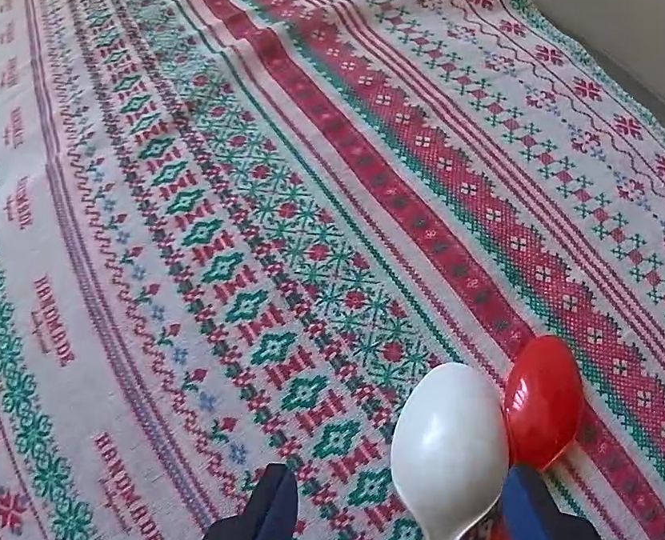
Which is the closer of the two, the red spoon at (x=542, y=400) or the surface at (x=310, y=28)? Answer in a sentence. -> The nearer to the camera, of the red spoon at (x=542, y=400) and the surface at (x=310, y=28), is the red spoon at (x=542, y=400).
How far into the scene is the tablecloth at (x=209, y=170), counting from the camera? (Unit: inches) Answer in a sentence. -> From the look of it, the tablecloth at (x=209, y=170) is 7.8 inches from the camera.
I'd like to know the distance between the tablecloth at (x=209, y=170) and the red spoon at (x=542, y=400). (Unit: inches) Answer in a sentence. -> From the tablecloth at (x=209, y=170) to the red spoon at (x=542, y=400) it is 6.0 inches.
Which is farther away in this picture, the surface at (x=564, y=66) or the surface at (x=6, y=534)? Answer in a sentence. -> Comparing how far the surface at (x=564, y=66) and the surface at (x=6, y=534) are from the camera, the farther is the surface at (x=564, y=66).
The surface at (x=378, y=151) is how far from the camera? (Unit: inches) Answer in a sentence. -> The image puts the surface at (x=378, y=151) at a depth of 7.8 inches.
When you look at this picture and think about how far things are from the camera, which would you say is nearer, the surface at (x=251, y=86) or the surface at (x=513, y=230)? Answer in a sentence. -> Of the surface at (x=251, y=86) and the surface at (x=513, y=230), the camera is closer to the surface at (x=513, y=230).
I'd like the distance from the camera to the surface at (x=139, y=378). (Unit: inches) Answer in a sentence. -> From where the picture was taken, the surface at (x=139, y=378) is about 6.2 inches away.
